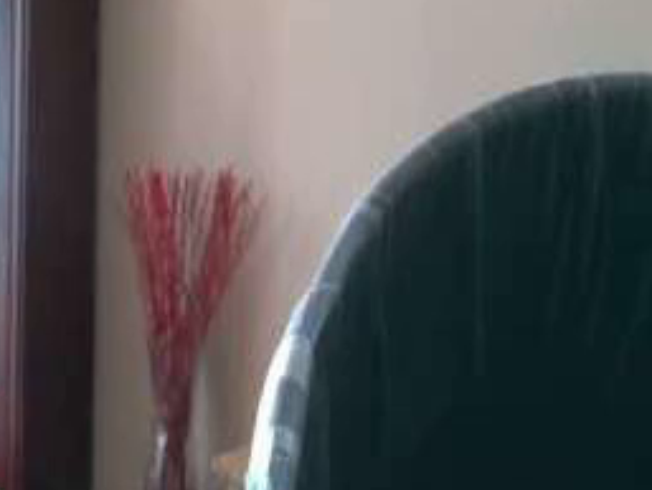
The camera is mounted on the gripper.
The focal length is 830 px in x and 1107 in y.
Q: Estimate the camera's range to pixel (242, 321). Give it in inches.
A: 96 inches
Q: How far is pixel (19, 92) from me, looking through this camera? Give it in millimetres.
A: 2118 millimetres
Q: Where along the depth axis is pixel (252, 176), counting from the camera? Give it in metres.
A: 2.43 metres
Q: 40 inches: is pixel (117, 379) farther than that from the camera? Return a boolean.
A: true
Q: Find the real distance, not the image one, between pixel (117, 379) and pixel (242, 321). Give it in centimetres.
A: 43 centimetres
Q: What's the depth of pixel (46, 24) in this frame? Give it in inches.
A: 88 inches
